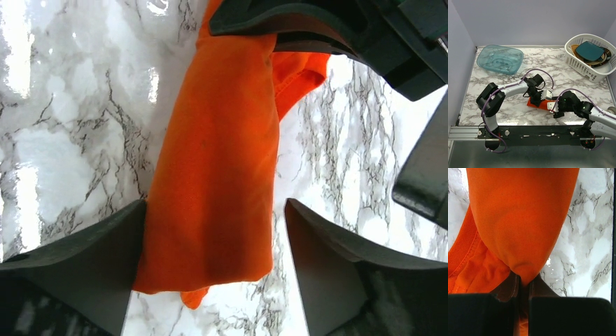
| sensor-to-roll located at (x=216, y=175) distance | 0.137 m |
